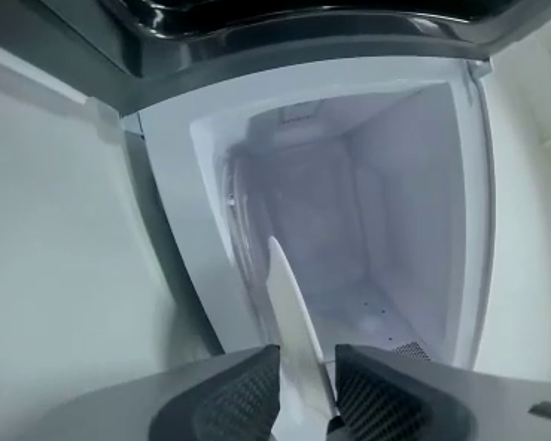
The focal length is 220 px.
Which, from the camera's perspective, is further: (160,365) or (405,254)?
(405,254)

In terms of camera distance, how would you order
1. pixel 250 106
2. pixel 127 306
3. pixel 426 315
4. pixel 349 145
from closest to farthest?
1. pixel 127 306
2. pixel 250 106
3. pixel 426 315
4. pixel 349 145

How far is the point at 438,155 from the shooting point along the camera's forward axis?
0.503 ft

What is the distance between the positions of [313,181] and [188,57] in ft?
1.059

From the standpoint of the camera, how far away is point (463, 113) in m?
0.122

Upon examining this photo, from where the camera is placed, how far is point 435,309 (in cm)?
19.6

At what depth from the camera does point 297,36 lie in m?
0.088

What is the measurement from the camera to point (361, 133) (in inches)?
12.08

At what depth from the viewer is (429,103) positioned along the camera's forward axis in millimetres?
142

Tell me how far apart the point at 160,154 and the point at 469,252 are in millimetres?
236

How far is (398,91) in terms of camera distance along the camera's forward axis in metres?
0.141

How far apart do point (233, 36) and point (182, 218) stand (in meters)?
0.103

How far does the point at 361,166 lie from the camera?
356mm

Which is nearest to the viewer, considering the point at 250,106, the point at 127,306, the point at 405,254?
the point at 127,306

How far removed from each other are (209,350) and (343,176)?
0.336 metres

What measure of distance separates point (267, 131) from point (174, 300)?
250 millimetres

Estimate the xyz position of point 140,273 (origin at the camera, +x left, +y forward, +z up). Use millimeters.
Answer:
(80, 123, -30)

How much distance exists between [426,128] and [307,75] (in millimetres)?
114

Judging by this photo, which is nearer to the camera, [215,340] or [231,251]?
[231,251]

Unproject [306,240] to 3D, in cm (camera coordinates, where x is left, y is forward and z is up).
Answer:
(-5.6, 41.0, -3.7)

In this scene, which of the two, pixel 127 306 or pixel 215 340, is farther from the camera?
pixel 215 340

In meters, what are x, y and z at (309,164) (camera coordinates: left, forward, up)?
(-0.057, 0.385, 0.098)

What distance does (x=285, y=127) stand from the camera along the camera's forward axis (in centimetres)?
31.9
